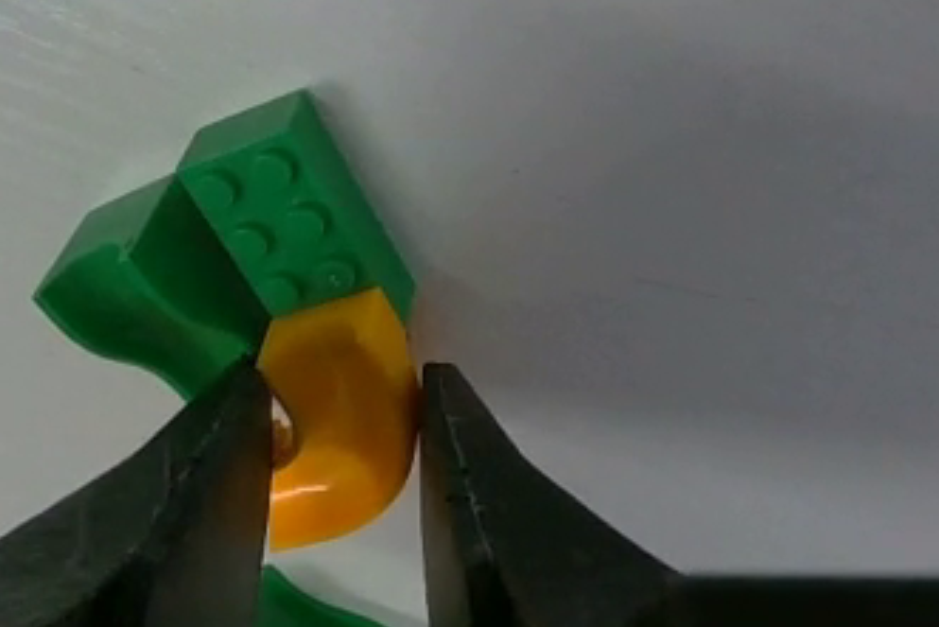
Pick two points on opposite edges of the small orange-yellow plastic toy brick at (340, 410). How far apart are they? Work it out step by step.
Physical size ≈ 3.0 cm
Edges: (333, 301), (348, 530)
Size in the image = sqrt((348 - 333)^2 + (530 - 301)^2) = 229 px
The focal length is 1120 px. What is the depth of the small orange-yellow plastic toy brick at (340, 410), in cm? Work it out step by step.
Distance from the camera = focal length * physical size / size in the image = 1120 * 3.0 / 229 = 14.7 cm
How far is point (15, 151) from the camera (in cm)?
14.5
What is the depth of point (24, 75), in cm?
13.8
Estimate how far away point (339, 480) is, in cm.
14.0
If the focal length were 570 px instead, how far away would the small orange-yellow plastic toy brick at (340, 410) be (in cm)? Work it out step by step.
Distance from the camera = focal length * physical size / size in the image = 570 * 3.0 / 229 = 7.5 cm
